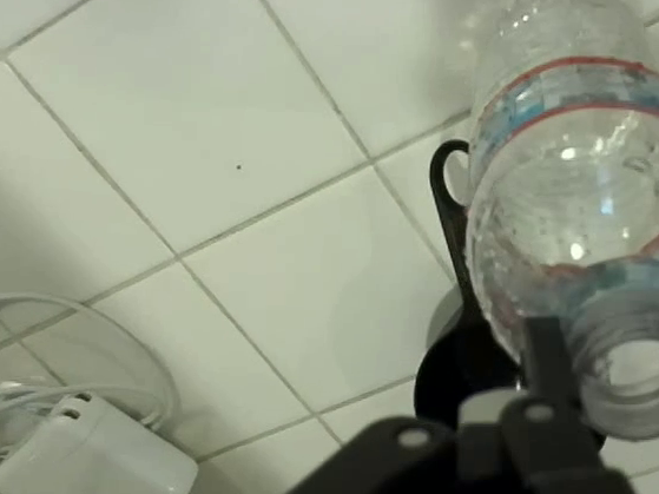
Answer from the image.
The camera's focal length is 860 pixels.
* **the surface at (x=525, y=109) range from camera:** 8 inches
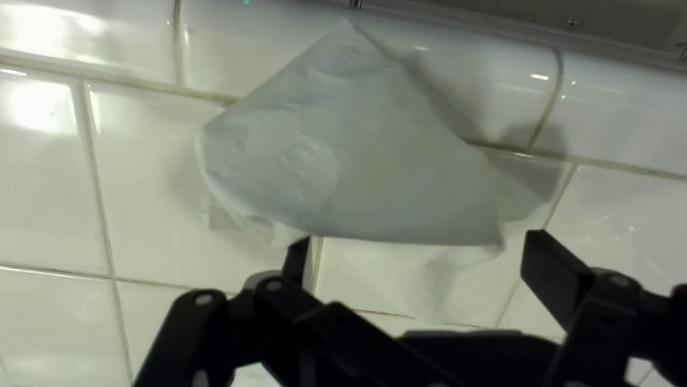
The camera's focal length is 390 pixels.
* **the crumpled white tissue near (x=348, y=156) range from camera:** 6 inches
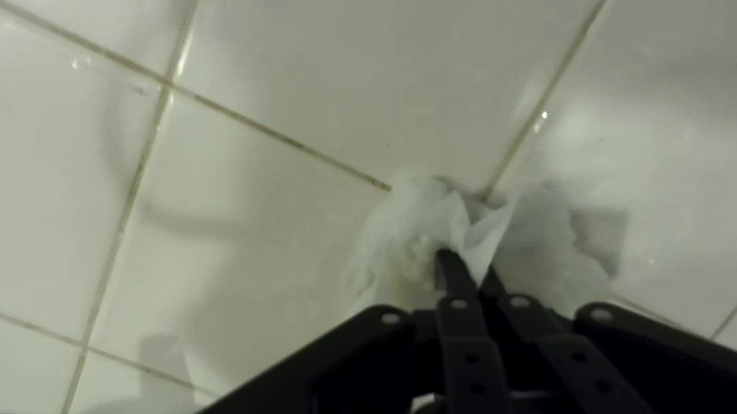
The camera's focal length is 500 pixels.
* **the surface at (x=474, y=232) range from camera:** 6 inches
